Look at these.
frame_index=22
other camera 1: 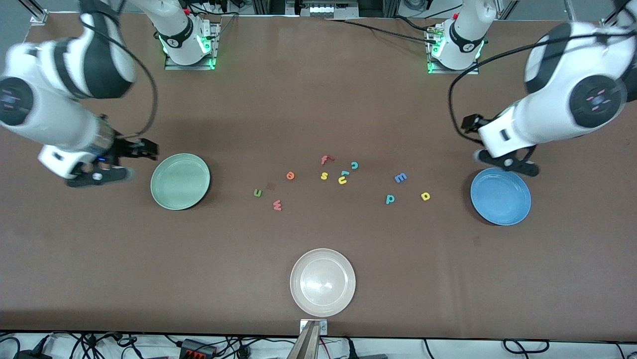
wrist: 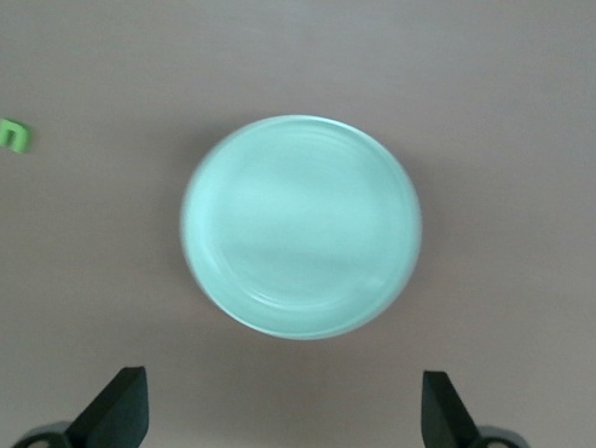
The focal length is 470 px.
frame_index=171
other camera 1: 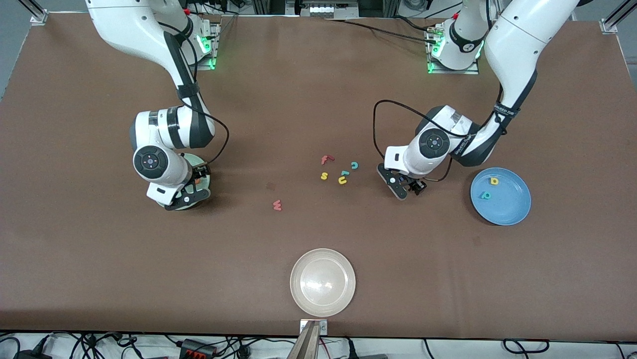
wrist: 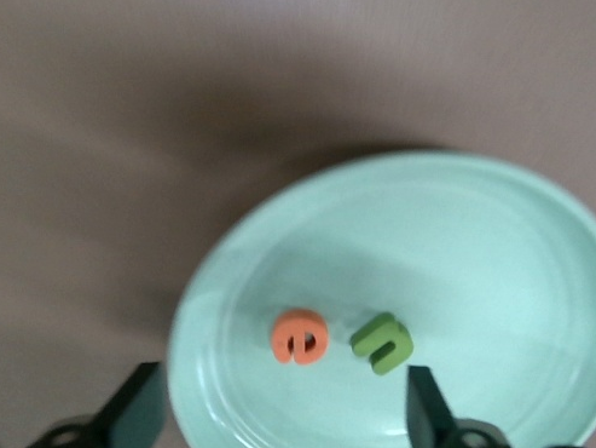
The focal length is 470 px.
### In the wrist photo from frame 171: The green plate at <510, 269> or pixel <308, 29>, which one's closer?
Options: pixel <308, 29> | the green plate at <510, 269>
pixel <308, 29>

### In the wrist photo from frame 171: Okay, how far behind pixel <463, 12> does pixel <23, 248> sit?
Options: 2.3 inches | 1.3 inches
1.3 inches

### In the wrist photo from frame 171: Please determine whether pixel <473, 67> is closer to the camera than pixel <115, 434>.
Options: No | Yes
No

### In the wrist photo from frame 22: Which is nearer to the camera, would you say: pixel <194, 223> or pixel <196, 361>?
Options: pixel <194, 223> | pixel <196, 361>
pixel <194, 223>

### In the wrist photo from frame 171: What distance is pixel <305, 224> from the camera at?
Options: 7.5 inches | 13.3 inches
7.5 inches

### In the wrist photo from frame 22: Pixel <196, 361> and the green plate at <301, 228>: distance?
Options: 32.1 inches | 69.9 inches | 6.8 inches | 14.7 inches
6.8 inches

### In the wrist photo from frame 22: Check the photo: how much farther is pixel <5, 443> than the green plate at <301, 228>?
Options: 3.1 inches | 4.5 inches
3.1 inches

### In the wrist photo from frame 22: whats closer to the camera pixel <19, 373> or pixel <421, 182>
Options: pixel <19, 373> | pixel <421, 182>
pixel <421, 182>

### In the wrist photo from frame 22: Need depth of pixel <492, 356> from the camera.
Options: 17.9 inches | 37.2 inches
17.9 inches

